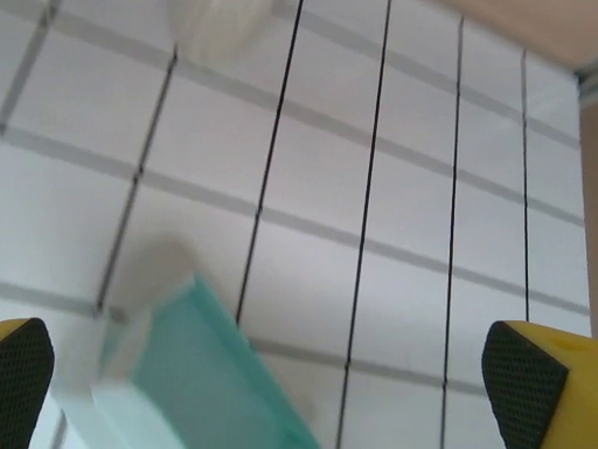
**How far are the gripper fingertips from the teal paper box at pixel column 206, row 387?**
About 262 millimeters.

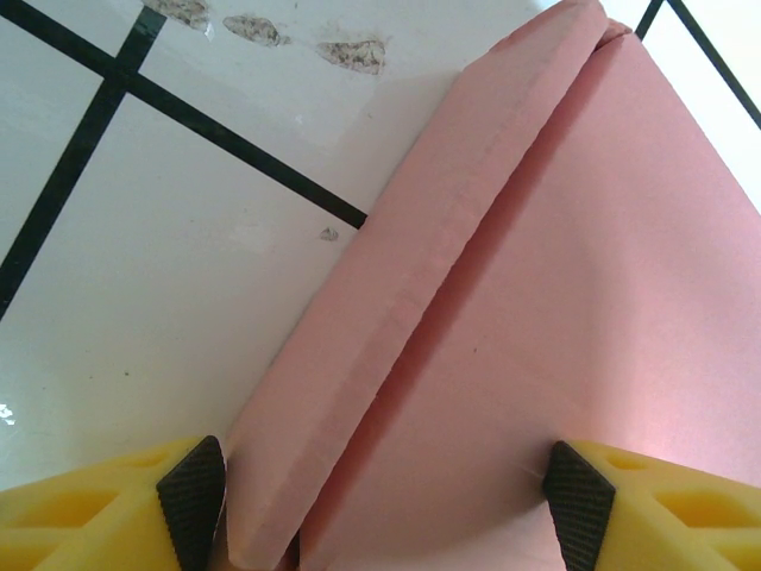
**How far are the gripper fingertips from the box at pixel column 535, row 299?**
About 43 millimeters.

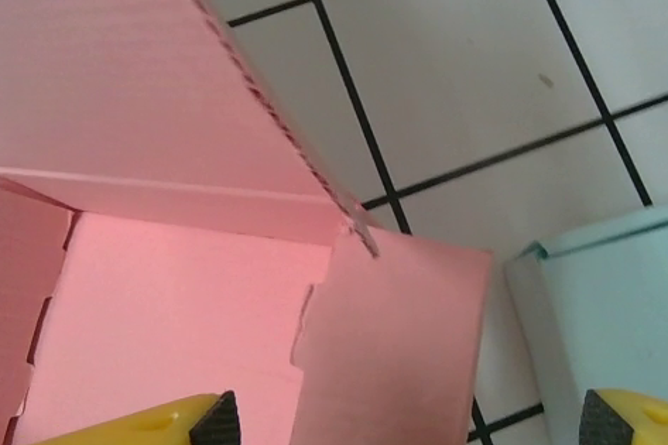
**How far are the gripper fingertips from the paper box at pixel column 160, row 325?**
About 157 millimeters.

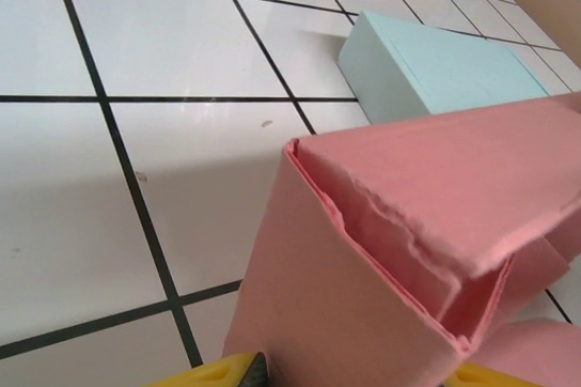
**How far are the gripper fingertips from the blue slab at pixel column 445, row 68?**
About 219 millimeters.

